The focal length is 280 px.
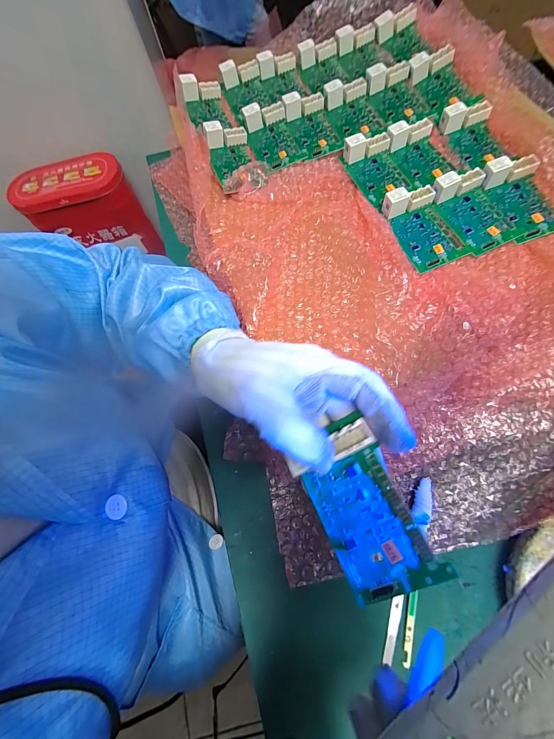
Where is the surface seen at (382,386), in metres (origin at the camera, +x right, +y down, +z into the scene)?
(0.063, 0.010, 0.170)

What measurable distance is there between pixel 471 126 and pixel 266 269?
33.3cm

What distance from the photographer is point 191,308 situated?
23.9 centimetres

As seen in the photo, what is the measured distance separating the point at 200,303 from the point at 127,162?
3.345 ft

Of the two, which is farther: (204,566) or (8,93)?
(8,93)

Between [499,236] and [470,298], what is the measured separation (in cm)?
10.2

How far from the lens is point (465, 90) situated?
0.37m

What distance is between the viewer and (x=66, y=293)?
0.860ft

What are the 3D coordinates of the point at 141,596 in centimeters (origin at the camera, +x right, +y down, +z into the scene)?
(-11.1, 18.6, 23.3)

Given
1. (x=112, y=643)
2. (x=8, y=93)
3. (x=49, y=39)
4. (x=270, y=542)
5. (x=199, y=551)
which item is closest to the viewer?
(x=112, y=643)

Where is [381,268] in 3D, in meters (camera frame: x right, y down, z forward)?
(0.100, -0.097, 0.273)

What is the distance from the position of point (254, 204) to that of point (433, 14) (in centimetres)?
37.6

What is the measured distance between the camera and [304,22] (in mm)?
403

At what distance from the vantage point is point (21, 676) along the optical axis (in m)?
0.16

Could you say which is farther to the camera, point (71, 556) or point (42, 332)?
point (42, 332)

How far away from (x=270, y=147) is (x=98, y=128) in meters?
0.84

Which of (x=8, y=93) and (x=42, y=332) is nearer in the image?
(x=42, y=332)

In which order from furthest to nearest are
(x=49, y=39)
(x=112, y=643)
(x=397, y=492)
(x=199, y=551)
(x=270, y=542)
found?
(x=49, y=39) → (x=199, y=551) → (x=270, y=542) → (x=112, y=643) → (x=397, y=492)

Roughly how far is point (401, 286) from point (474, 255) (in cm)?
10.7

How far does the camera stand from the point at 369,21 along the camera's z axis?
1.347 ft

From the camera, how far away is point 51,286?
25.2 cm

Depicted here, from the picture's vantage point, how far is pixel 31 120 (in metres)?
0.86

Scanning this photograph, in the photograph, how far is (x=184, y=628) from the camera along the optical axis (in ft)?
1.17
